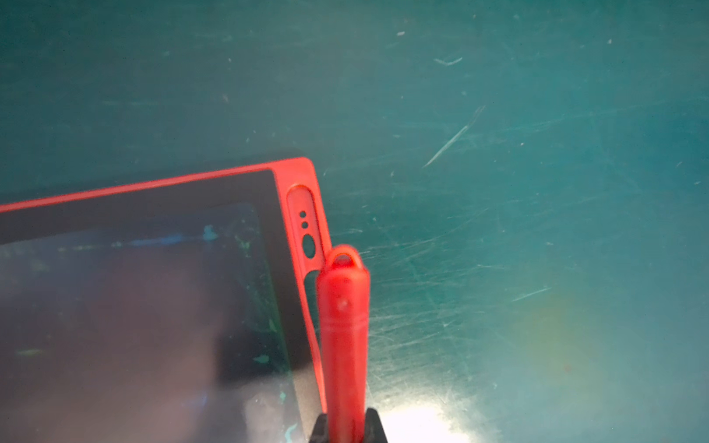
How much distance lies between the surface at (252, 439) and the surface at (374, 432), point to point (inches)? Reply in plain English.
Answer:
The vector from the surface at (252, 439) to the surface at (374, 432) has a length of 2.2 in.
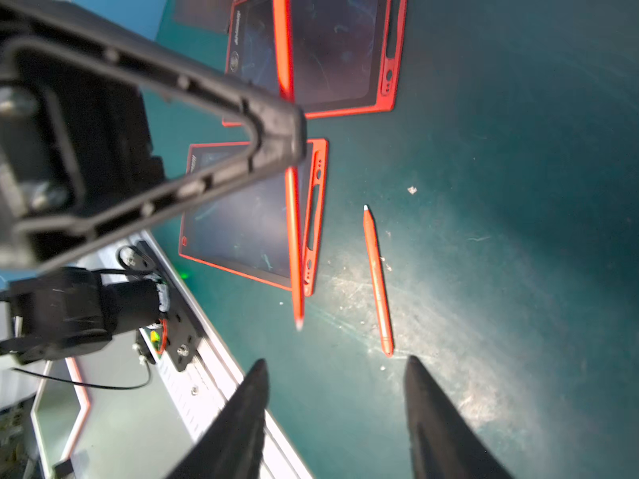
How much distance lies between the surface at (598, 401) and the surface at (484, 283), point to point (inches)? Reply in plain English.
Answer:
The vector from the surface at (598, 401) to the surface at (484, 283) has a length of 3.3 in.
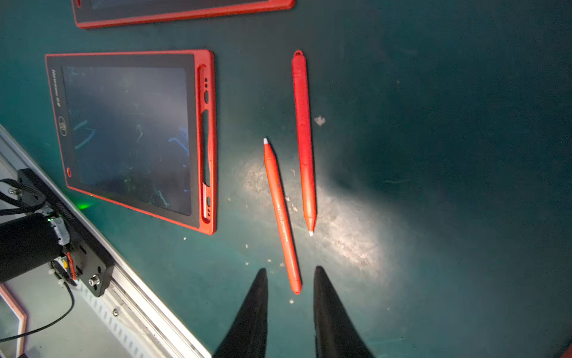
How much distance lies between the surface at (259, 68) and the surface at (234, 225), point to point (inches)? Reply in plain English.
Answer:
The vector from the surface at (259, 68) to the surface at (234, 225) has a length of 4.7 in.
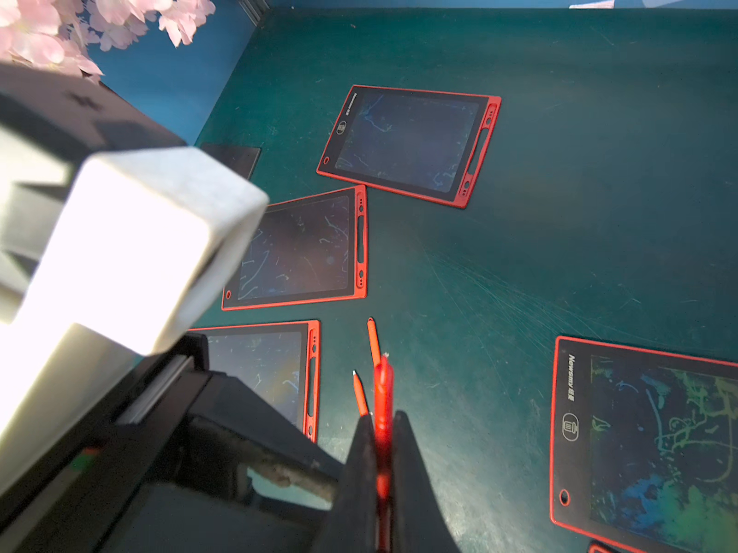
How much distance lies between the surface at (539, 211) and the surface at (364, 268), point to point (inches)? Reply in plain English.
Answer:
The vector from the surface at (539, 211) to the surface at (364, 268) has a length of 8.1 in.
